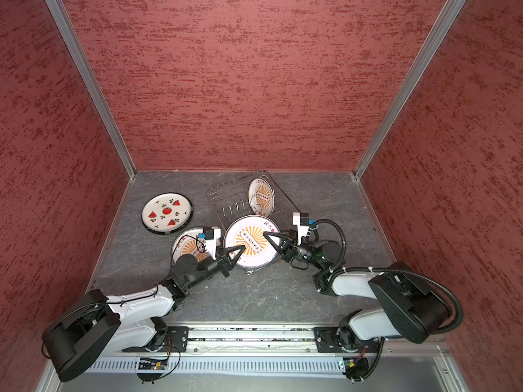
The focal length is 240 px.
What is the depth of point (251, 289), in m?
0.859
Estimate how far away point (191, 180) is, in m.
1.220
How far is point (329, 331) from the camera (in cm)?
76.3
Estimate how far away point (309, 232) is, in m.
0.711
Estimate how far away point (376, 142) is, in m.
1.133
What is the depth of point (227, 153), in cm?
119.0
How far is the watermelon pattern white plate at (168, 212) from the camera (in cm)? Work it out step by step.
Real size ≈ 22.2 cm
Opposite edges: (142, 219), (193, 204)
Apparent size = √((193 − 142)² + (219 − 204)²) = 53 px
Depth = focal length × real size / apparent size = 240 × 22.2 / 53 = 100.5 cm
